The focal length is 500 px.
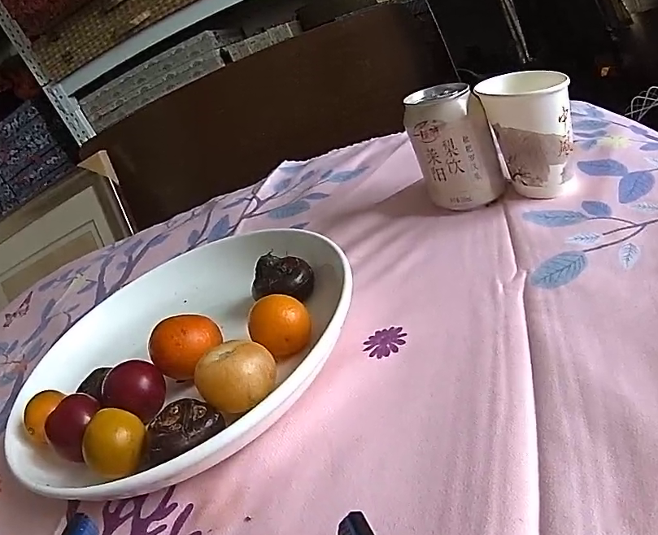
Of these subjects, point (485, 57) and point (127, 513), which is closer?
point (127, 513)

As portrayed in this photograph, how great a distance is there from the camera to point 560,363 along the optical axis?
0.218 metres

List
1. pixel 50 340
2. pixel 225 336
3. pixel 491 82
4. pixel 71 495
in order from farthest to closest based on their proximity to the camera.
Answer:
pixel 50 340
pixel 491 82
pixel 225 336
pixel 71 495

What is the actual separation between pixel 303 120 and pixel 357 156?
2.025 ft

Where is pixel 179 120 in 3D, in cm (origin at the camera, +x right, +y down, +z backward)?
(-34.5, -37.5, -116.7)

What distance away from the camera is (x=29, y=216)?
122.6cm

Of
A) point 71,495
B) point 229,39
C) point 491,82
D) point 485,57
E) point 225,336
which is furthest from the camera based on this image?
point 229,39

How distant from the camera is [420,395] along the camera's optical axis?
23.6cm

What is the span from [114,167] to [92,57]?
30.8cm

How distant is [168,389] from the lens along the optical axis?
0.987 ft

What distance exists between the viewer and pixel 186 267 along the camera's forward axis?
42.1 centimetres

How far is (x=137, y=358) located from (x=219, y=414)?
0.154 meters

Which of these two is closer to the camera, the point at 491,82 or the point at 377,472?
the point at 377,472

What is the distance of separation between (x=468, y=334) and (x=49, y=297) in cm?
55.6

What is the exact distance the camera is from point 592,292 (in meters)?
0.250

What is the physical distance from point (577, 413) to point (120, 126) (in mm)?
1243

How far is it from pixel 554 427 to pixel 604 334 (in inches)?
2.45

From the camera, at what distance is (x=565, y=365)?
8.50 inches

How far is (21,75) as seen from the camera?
1.296 m

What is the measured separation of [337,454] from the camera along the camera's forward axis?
0.222 meters

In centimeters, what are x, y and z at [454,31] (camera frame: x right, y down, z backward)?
(28.1, -50.9, -96.0)

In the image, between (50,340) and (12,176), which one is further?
(12,176)

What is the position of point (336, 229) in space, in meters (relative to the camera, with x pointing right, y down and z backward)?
(0.007, -0.032, -0.430)
